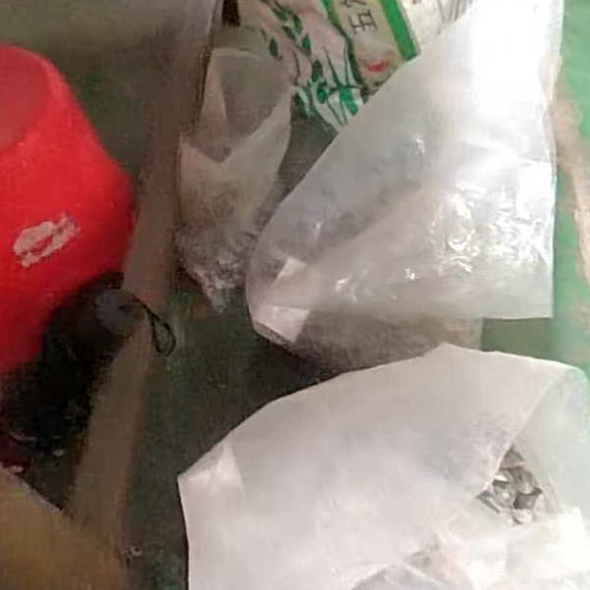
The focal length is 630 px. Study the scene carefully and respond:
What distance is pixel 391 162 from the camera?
60.2cm

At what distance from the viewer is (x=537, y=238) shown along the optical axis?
52.5 cm

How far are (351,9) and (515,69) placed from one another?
0.647ft

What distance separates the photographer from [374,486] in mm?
330

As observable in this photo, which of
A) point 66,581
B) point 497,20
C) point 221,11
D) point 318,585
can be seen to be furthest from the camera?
point 221,11

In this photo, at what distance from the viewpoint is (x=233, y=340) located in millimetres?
747

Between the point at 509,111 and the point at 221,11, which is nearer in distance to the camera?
the point at 509,111

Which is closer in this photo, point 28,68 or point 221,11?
point 28,68

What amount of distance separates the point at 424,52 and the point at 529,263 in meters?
0.217

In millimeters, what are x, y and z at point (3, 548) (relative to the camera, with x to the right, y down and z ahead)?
(-278, 240, 639)

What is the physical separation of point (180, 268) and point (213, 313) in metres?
0.067

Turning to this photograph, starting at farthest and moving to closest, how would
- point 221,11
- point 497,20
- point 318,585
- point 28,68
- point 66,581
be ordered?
point 221,11, point 28,68, point 66,581, point 497,20, point 318,585

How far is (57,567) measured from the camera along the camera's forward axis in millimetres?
638

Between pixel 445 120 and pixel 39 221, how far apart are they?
0.418m

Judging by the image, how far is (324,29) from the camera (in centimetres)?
72.6

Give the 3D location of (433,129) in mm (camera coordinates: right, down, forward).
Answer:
(128, -153, 571)

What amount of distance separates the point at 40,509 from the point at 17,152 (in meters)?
0.355

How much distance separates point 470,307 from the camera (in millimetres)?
566

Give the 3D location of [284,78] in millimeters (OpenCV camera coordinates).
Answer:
(-14, -274, 783)

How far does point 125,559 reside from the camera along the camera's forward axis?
0.644 metres

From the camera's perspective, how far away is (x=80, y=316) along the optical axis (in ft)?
2.305

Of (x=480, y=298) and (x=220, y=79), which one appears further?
(x=220, y=79)

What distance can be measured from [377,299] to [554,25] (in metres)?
0.310
